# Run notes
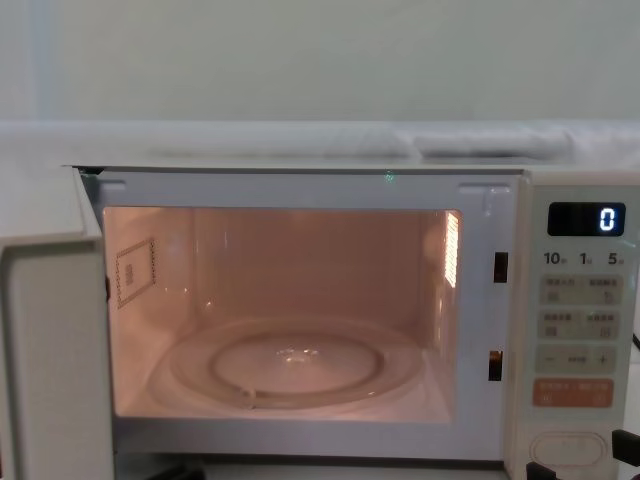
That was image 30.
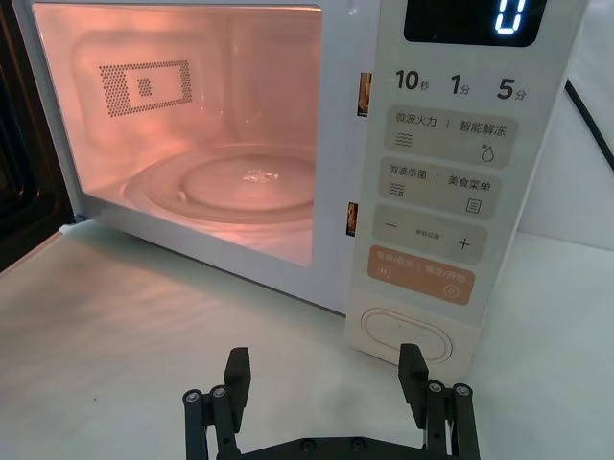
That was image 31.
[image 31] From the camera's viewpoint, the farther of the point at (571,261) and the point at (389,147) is the point at (571,261).
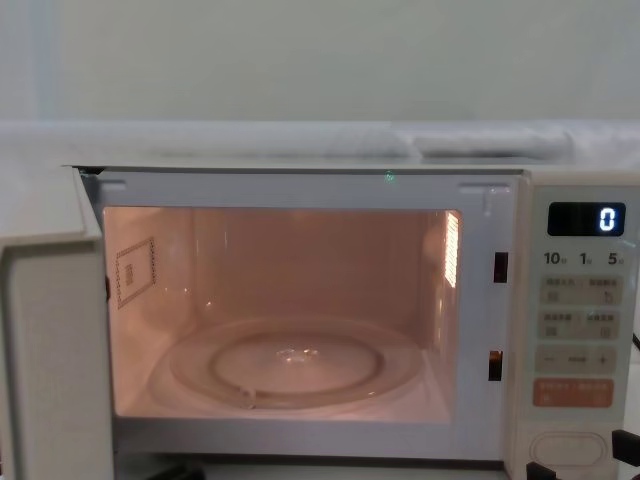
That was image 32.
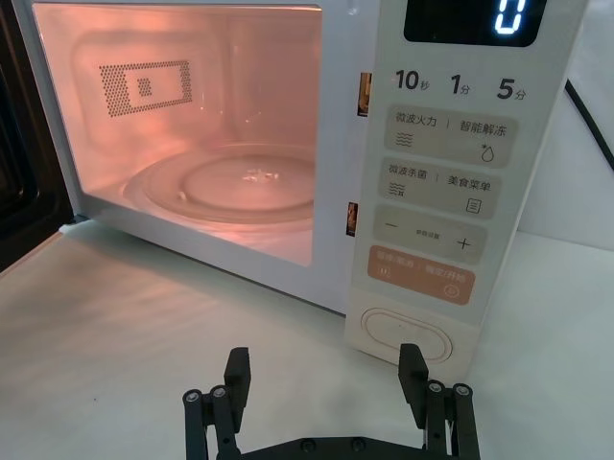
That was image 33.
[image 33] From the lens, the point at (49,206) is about 40 cm away.
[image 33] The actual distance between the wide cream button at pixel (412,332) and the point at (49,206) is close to 39 cm.
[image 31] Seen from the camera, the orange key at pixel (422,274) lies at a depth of 22 cm.
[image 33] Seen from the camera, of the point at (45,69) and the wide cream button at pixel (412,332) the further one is the point at (45,69).
